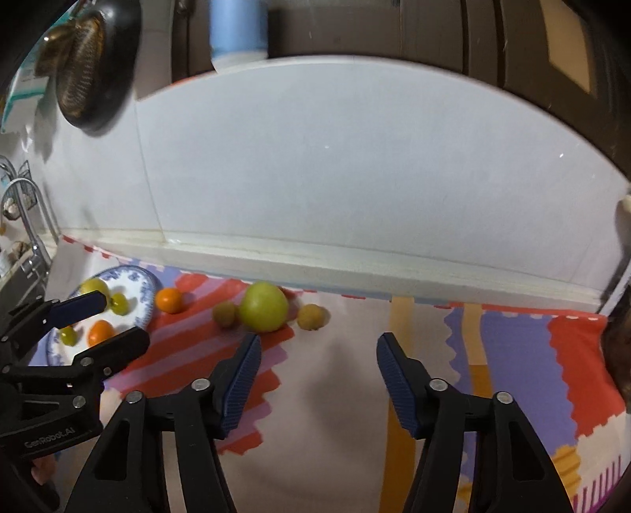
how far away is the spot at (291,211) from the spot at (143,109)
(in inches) Approximately 8.8 in.
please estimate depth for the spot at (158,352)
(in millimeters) Roughly 209 mm from the viewpoint.
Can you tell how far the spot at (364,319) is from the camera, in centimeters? Close to 24.7 cm.
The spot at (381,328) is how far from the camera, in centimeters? That's 24.1 cm.
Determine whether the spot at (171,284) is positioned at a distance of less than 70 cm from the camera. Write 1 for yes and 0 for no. 1
